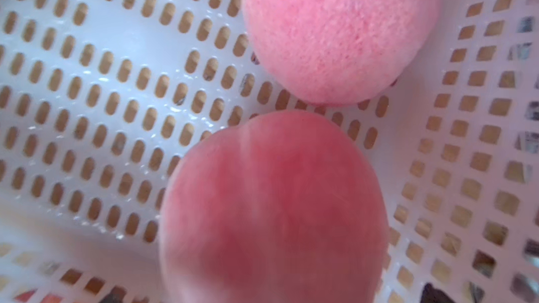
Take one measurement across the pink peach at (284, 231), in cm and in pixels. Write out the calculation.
True size ≈ 7.3 cm
Opposite edges: (159, 248), (386, 218)
Apparent size = √((386 − 159)² + (248 − 218)²) = 229 px
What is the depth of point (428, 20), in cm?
11.3
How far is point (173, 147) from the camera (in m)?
0.166
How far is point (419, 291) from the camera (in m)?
0.132
